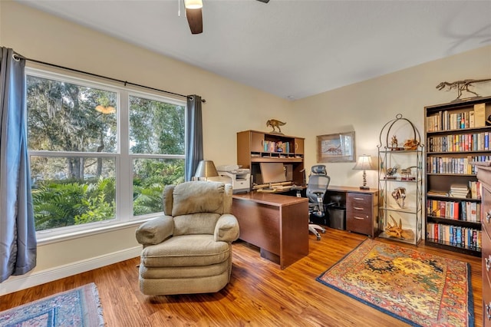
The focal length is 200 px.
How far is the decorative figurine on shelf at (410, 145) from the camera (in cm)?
305.1
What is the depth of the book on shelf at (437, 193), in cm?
279.4
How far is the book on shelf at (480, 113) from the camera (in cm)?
246.3
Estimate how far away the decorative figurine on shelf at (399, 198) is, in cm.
321.5
